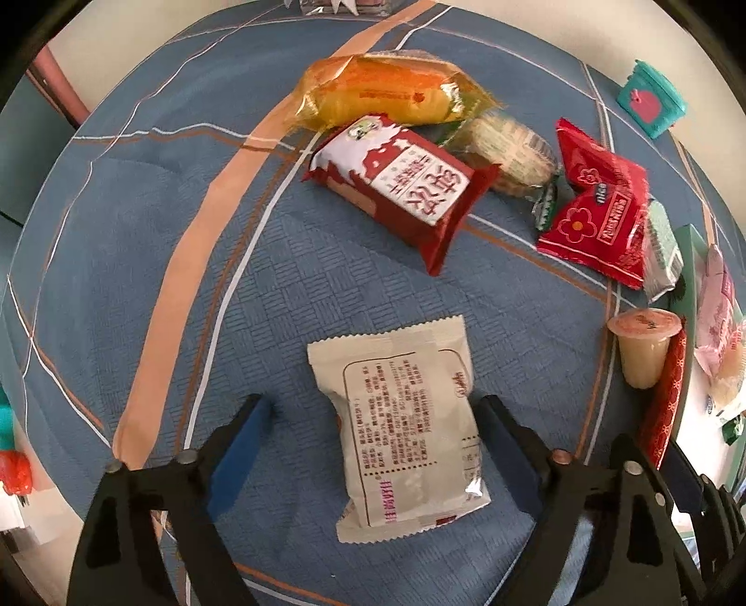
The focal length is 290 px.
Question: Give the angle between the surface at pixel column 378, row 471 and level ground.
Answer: 9 deg.

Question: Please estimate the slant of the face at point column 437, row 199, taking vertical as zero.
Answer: 86 deg.

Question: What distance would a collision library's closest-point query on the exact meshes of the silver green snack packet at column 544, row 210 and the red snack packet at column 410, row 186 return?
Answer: 2.9 cm.

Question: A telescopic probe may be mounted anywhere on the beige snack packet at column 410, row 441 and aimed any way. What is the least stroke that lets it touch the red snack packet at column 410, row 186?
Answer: 1.9 cm.

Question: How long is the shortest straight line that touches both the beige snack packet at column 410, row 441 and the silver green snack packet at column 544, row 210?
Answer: 6.4 cm.

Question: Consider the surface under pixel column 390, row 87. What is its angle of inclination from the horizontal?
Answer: 64 deg.

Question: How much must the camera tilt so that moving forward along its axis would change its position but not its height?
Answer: 77 deg.

